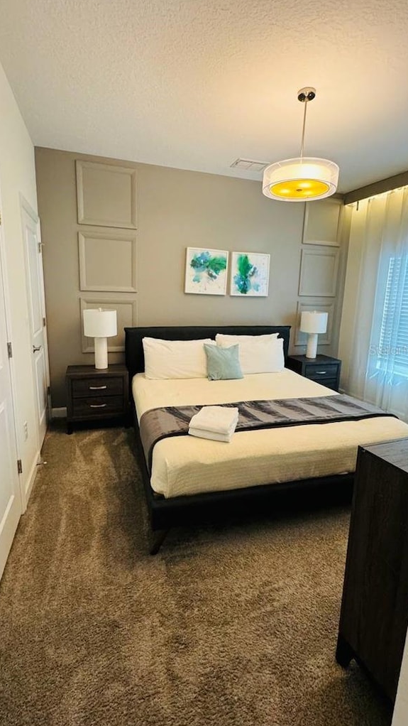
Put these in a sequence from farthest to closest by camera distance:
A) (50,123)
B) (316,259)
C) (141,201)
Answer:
(316,259) → (141,201) → (50,123)

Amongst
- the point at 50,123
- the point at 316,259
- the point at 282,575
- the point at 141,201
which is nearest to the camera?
the point at 282,575

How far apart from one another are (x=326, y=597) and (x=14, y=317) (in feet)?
7.83

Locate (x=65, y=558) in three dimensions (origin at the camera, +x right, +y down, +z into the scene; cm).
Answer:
(-77, 108, 183)

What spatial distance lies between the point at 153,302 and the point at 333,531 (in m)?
2.87

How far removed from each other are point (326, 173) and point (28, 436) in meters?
2.77

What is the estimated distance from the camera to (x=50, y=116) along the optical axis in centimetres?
257

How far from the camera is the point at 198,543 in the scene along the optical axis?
1.97 metres

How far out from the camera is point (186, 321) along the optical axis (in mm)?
4022

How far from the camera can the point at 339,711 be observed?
122 cm

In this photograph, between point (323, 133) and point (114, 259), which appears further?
point (114, 259)

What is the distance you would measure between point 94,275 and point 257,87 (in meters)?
2.32

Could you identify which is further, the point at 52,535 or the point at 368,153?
the point at 368,153

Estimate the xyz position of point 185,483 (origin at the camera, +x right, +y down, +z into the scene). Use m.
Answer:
(-0.10, 0.66, 1.83)

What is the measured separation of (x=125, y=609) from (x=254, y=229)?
12.8ft

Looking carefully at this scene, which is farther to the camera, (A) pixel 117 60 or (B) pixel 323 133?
(B) pixel 323 133

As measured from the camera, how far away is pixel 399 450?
1.15 metres

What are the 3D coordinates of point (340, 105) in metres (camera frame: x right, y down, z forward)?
(1.00, -1.89, 2.30)

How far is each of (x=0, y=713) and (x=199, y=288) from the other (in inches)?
140

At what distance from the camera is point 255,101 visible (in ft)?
7.56

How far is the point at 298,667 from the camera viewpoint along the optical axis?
1349 mm

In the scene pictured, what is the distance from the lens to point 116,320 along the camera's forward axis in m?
3.58

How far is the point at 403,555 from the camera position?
104cm
